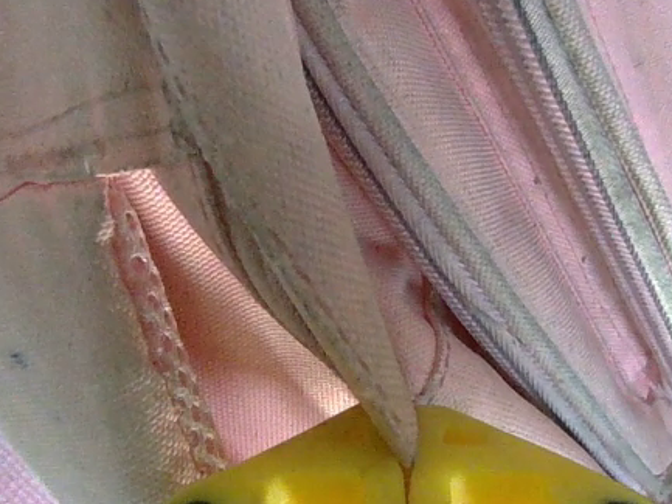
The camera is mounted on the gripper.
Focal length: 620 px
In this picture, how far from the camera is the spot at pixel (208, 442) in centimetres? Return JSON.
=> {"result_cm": 9.4}
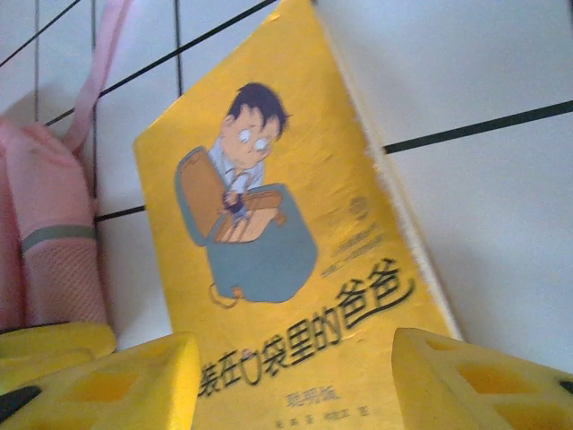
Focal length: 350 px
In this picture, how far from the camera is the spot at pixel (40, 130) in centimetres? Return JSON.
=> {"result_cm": 27.1}
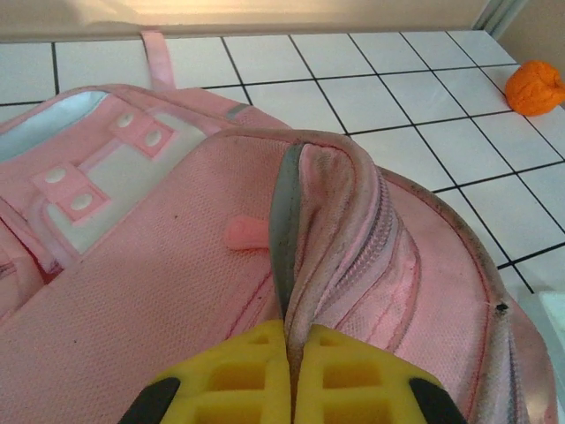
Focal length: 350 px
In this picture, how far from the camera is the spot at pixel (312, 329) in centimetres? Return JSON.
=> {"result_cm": 8.6}
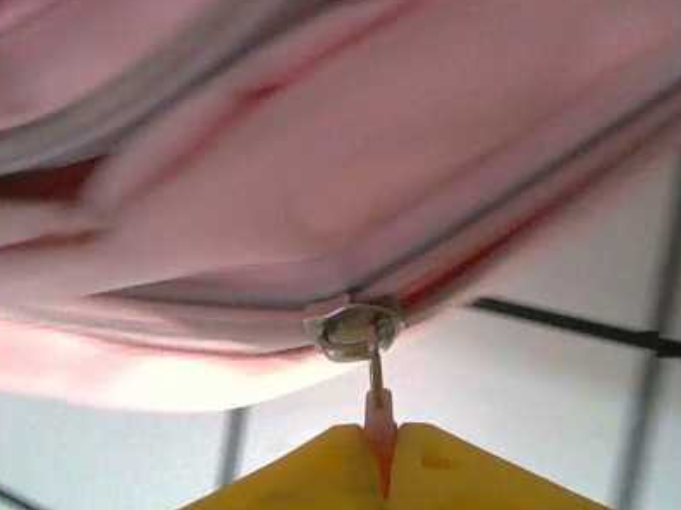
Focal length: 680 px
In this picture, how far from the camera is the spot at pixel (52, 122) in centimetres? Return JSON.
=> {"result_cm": 13.7}
